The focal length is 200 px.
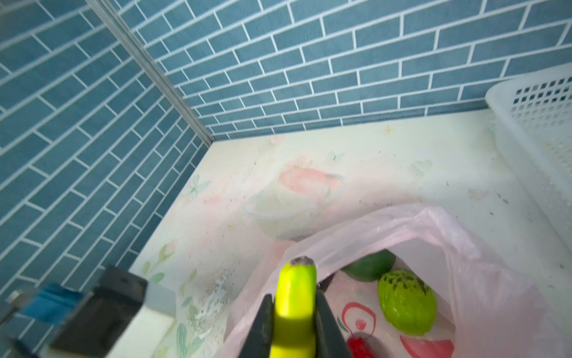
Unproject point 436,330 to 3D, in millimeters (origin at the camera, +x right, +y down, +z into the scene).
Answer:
(202, 185, 271)

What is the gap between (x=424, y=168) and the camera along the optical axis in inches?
16.55

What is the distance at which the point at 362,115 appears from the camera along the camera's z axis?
0.574 metres

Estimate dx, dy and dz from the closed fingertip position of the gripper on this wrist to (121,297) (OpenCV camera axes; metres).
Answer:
(-0.087, 0.004, 0.009)

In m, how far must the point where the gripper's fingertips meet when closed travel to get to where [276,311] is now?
0.017

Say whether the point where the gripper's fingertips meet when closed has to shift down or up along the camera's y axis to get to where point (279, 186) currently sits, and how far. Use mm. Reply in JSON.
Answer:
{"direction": "up", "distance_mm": 44}

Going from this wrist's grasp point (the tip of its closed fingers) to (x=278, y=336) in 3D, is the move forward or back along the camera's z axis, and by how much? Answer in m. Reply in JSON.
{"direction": "back", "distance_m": 0.020}

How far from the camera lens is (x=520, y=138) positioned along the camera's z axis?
277 millimetres

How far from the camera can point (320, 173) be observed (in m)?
0.516

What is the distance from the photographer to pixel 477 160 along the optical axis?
39.0 centimetres

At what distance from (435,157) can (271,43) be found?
17.76 inches

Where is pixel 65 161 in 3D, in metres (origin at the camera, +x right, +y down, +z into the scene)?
(-0.546, -0.052, 0.493)

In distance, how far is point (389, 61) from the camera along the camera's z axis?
0.453 meters

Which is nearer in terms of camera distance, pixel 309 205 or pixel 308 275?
pixel 308 275

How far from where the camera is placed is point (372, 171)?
0.462 metres

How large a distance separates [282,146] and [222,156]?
0.784 feet

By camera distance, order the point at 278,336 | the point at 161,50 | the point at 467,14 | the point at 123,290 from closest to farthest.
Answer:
the point at 278,336 < the point at 123,290 < the point at 467,14 < the point at 161,50

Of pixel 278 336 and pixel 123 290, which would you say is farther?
pixel 123 290

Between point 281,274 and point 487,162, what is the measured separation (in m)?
0.489

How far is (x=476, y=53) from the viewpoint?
39.6cm

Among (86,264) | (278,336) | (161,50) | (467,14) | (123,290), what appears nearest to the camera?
(278,336)

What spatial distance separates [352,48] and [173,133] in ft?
2.098

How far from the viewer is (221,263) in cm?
46.5

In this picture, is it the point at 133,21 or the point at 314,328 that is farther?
the point at 133,21

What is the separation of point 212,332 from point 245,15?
63.8cm

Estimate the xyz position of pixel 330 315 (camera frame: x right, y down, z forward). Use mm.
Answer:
(16, 47, 77)

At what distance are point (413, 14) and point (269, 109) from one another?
412mm
